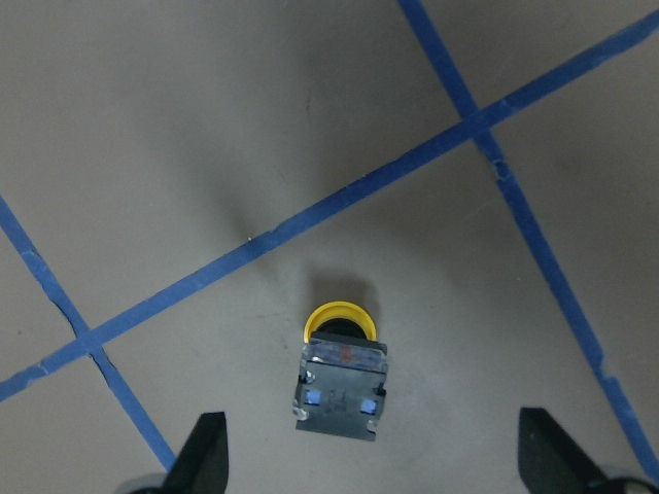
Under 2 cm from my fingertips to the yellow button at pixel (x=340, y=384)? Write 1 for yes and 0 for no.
0

